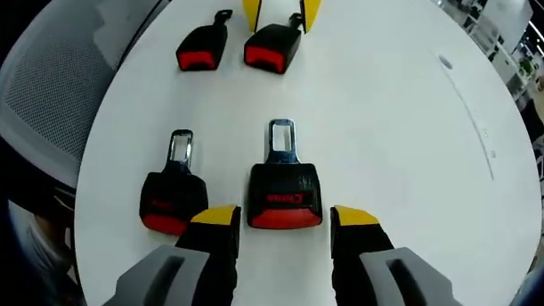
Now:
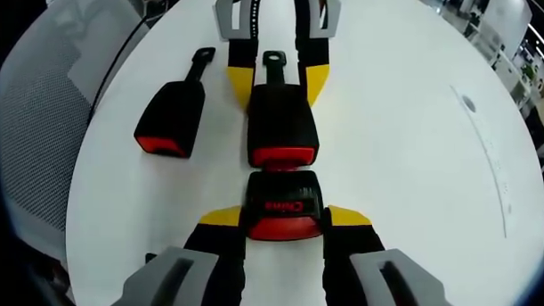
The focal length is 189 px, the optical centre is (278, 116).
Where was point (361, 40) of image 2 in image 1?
[350, 9]
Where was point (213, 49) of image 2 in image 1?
[230, 11]
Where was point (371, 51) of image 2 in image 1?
[357, 16]
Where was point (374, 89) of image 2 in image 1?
[357, 38]
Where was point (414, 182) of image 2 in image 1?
[392, 98]
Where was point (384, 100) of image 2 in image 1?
[365, 45]
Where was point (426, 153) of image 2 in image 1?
[403, 83]
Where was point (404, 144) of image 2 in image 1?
[382, 73]
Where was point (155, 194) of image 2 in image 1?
[186, 96]
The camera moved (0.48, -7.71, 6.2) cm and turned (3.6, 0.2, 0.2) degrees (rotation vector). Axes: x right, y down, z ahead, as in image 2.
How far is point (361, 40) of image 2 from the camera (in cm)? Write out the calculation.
Match in image 1: (350, 9)
Lens distortion: too large to triangulate
Estimated depth ≈ 29.9 cm
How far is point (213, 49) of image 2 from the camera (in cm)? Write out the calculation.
Match in image 1: (230, 11)
Lens distortion: too large to triangulate
Estimated depth ≈ 24.2 cm
